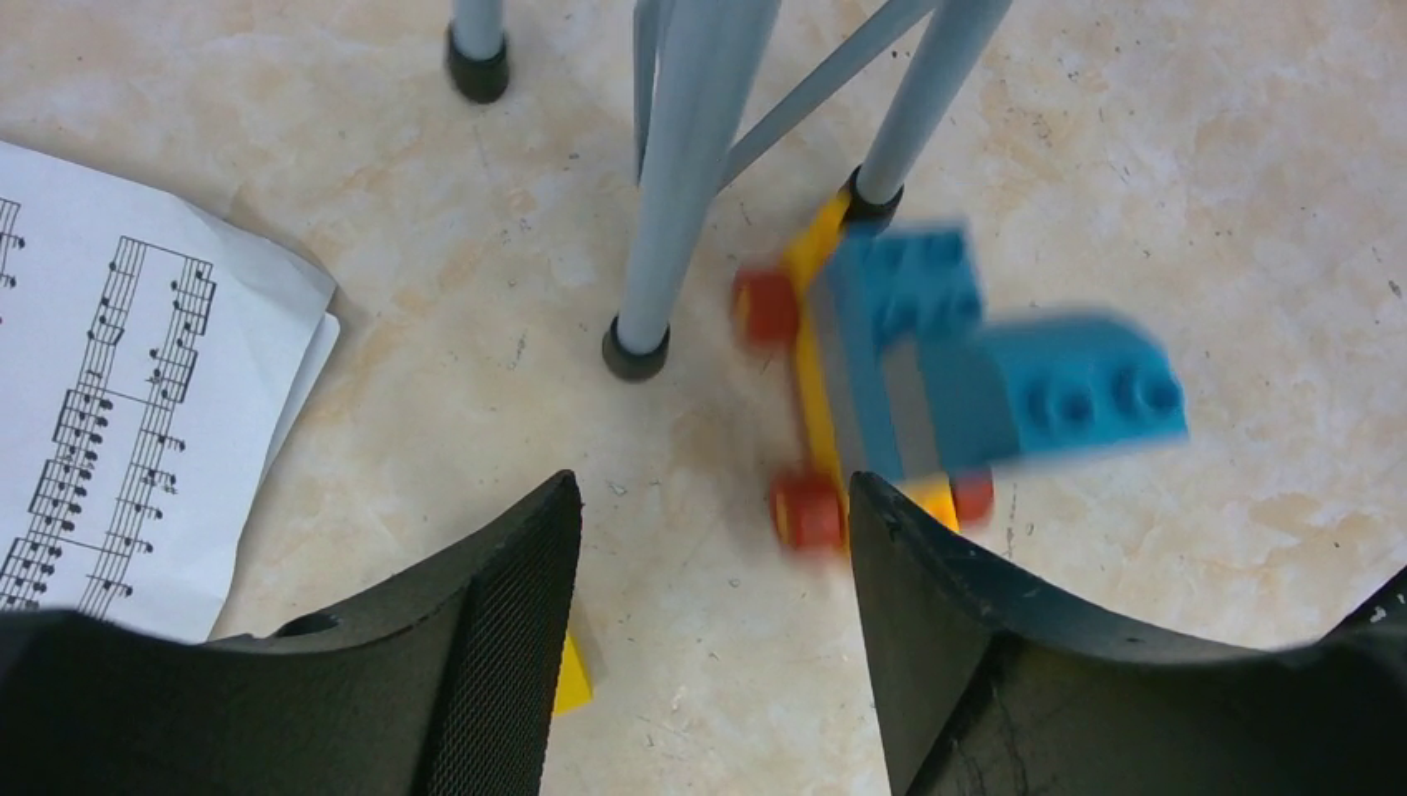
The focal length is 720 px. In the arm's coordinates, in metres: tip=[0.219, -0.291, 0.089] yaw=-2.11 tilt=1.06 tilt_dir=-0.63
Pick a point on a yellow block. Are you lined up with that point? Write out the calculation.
Yellow block: pixel (573, 703)
Spot straight below the gripper: (672, 504)
Gap right in the image ≈ -0.029 m
Gap up in the image ≈ -0.056 m
Image right, in the arm's axes = (cos(yaw), sin(yaw)) = (cos(-2.11), sin(-2.11)) = (-0.513, -0.858)
Image up, in the arm's axes = (-sin(yaw), cos(yaw)) = (0.858, -0.513)
Move = gap right · image right + gap up · image up = -0.029 · (-0.513, -0.858) + (-0.056) · (0.858, -0.513) = (-0.033, 0.054) m
Goal = tip + move = (0.219, -0.291) + (-0.033, 0.054) = (0.186, -0.237) m
Length of the move = √((-0.033)² + 0.054²) = 0.063 m
Lined up (within 0.02 m)? 0.063 ≥ 0.02, so no
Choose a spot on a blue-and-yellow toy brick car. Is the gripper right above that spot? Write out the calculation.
Blue-and-yellow toy brick car: pixel (939, 393)
Spot straight below the gripper: (672, 504)
Gap right in the image ≈ 0.040 m
Gap up in the image ≈ 0.018 m
Image right, in the arm's axes = (cos(yaw), sin(yaw)) = (cos(-2.11), sin(-2.11)) = (-0.513, -0.858)
Image up, in the arm's axes = (-sin(yaw), cos(yaw)) = (0.858, -0.513)
Move = gap right · image right + gap up · image up = 0.040 · (-0.513, -0.858) + 0.018 · (0.858, -0.513) = (-0.005, -0.044) m
Goal = tip + move = (0.219, -0.291) + (-0.005, -0.044) = (0.214, -0.335) m
Length of the move = √((-0.005)² + (-0.044)²) = 0.044 m
Lined up (within 0.02 m)? 0.044 ≥ 0.02, so no
